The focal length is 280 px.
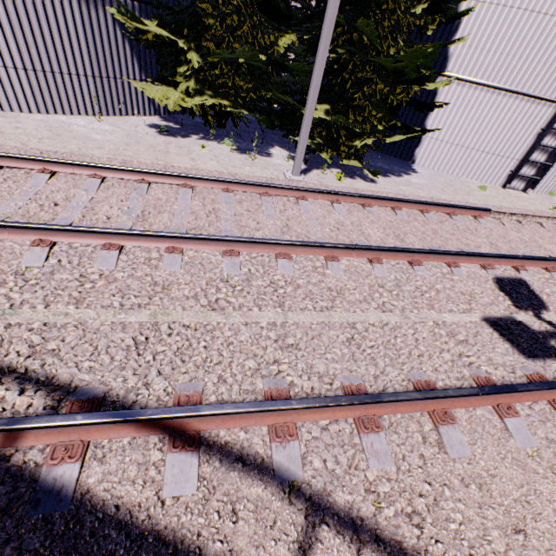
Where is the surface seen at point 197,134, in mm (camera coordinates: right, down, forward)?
(-2507, -4485, 8672)

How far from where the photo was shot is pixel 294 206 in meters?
5.66

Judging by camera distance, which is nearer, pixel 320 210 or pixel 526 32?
pixel 320 210

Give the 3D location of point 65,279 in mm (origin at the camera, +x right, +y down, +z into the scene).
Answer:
(-2476, 15, 3240)

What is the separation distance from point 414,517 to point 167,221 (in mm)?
4519

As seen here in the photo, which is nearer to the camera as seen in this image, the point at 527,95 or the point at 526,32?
the point at 526,32

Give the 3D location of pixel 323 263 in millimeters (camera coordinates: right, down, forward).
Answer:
(706, -222, 4301)

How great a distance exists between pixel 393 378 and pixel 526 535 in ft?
4.54

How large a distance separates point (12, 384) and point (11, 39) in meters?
8.67

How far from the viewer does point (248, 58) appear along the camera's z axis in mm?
6676

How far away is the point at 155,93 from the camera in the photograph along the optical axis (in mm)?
7312

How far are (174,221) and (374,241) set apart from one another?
3.54 meters

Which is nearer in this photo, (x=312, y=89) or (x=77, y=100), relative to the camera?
(x=312, y=89)

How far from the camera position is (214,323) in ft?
10.5

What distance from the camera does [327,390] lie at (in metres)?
2.68

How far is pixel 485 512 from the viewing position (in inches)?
85.0

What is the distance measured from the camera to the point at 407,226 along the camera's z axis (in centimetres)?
596

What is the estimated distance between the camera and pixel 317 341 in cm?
321

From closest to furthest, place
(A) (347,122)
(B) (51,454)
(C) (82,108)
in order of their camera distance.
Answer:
(B) (51,454) → (A) (347,122) → (C) (82,108)

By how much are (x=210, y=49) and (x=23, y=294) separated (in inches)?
301

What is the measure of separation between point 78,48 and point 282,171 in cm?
609

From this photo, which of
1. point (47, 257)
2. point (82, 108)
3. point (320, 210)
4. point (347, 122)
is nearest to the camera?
point (47, 257)

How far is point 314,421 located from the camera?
8.00 ft
